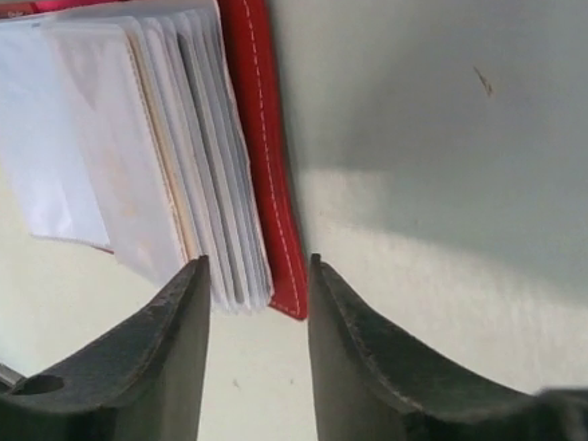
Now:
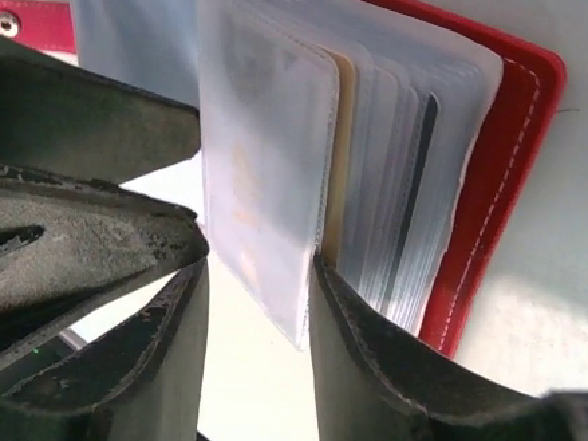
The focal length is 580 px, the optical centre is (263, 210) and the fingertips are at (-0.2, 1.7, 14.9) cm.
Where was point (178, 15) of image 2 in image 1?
[40, 64]
